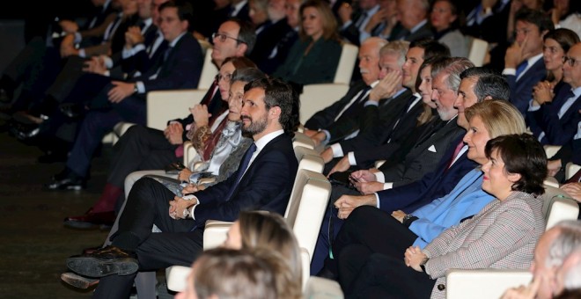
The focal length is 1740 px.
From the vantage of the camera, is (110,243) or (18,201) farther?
(18,201)

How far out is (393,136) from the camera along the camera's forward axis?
9.35 m

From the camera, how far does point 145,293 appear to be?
24.8 ft

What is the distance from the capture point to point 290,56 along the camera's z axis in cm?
1330

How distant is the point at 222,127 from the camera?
29.9 ft

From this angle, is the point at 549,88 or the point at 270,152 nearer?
the point at 270,152

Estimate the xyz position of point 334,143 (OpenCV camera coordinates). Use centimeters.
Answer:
(26, -3, 1031)

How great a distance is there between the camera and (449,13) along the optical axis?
42.6 ft

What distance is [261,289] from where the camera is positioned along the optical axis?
3544 millimetres

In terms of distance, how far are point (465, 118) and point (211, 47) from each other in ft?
18.4

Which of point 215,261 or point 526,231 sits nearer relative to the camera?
point 215,261

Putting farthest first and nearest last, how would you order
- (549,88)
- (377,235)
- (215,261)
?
(549,88)
(377,235)
(215,261)

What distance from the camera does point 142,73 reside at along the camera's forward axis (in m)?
13.6

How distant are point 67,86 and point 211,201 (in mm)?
6038

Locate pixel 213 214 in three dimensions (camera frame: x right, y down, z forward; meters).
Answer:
(-0.32, 0.27, 7.18)

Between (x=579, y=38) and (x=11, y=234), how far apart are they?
11.7 feet

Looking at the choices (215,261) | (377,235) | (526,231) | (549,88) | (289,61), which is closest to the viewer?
(215,261)

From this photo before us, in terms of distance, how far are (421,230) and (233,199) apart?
815 mm

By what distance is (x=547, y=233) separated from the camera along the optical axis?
422cm

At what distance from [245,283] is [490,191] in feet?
8.72

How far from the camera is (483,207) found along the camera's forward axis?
623 centimetres

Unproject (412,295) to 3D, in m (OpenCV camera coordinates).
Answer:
(0.43, 0.52, 6.19)

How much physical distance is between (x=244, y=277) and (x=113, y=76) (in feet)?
36.4
